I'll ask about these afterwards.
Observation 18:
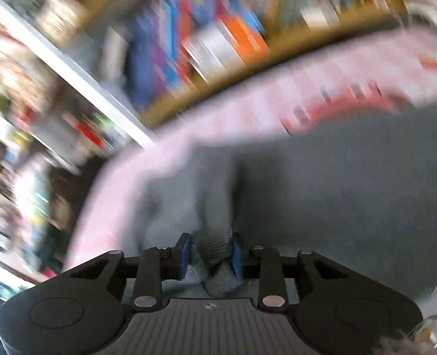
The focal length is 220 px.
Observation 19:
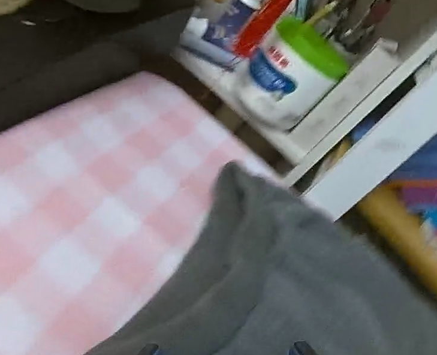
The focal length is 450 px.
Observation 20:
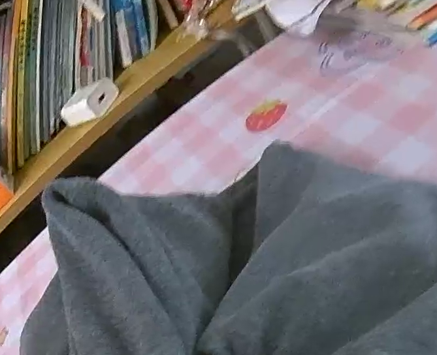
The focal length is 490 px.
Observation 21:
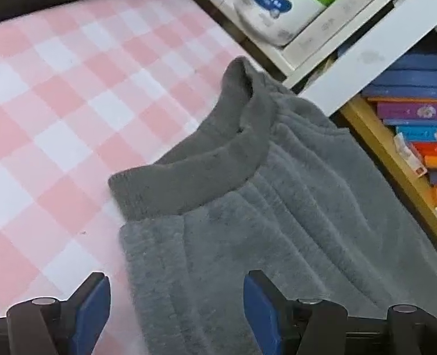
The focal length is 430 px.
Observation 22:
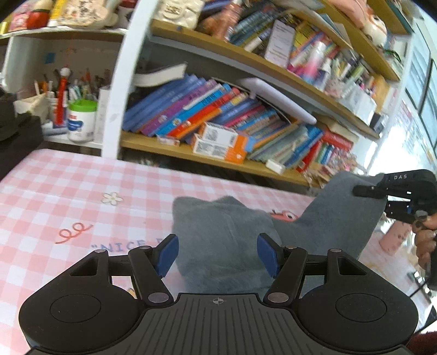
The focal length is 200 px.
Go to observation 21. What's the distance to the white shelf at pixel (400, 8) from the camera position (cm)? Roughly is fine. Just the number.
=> 39
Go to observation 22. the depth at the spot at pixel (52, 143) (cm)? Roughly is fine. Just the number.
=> 42
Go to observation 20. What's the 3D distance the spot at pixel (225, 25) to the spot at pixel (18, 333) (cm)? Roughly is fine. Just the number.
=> 36
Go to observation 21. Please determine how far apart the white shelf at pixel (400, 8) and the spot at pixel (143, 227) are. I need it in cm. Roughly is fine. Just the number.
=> 33
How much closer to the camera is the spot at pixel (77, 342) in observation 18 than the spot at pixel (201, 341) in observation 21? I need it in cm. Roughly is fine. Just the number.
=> 17
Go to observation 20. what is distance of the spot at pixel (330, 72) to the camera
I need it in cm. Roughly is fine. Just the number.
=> 40
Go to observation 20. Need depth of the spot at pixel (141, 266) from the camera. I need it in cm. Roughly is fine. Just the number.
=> 19
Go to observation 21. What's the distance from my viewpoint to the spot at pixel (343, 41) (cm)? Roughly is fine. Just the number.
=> 49
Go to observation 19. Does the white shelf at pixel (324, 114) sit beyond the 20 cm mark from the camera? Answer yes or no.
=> Yes.
